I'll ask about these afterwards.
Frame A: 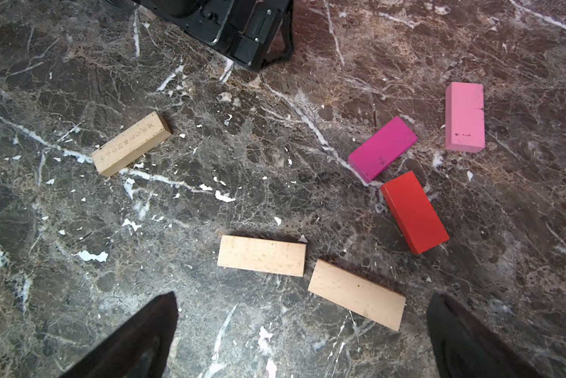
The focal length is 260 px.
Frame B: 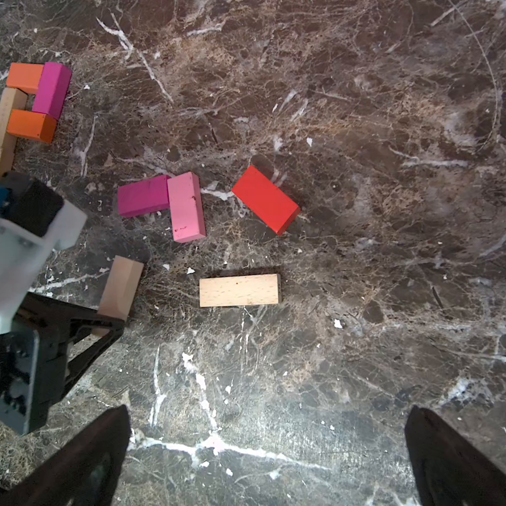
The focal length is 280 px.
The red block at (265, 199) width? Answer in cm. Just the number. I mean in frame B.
3.0
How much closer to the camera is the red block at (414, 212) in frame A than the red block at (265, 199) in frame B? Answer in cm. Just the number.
3.7
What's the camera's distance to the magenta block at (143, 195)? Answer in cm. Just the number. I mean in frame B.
29.3
